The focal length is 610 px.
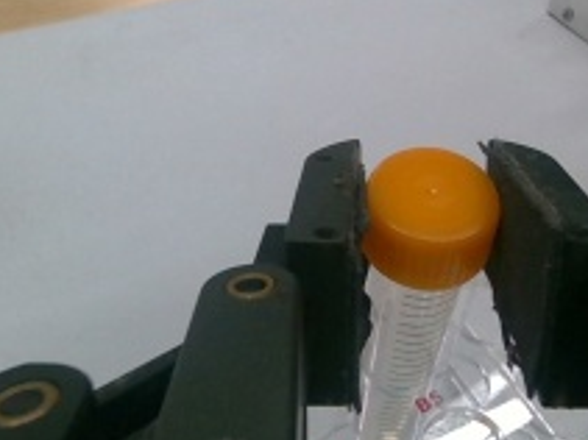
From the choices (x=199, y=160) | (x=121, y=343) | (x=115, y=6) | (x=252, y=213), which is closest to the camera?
(x=121, y=343)

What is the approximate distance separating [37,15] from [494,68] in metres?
0.283

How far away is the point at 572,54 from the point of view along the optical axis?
326 millimetres

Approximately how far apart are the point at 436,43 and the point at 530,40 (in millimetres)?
57

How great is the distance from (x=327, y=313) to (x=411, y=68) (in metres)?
0.264

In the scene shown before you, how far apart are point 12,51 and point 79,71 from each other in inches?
1.63

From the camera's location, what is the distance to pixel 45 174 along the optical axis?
0.882 ft

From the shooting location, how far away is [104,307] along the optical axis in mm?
224

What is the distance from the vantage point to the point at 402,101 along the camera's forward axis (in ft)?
0.981

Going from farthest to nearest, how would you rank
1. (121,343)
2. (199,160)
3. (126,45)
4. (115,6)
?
(115,6) > (126,45) > (199,160) > (121,343)

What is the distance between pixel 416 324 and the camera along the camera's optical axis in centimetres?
9.2

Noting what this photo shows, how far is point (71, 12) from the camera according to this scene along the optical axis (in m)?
0.393

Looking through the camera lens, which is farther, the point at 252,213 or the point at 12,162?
the point at 12,162

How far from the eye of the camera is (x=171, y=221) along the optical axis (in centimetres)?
25.0

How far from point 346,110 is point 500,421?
0.164 metres

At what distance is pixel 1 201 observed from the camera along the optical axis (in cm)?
25.9

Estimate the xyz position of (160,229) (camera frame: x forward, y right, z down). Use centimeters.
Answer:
(24.8, -5.2, 0.3)

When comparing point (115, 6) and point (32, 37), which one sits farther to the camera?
point (115, 6)

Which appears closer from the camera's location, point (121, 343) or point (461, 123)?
point (121, 343)

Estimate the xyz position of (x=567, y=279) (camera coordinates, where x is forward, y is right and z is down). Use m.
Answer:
(0.073, 0.034, 0.008)

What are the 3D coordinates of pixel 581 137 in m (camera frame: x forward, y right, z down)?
(0.279, 0.140, -0.040)

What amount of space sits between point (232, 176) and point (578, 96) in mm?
184

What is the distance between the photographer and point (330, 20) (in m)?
0.348
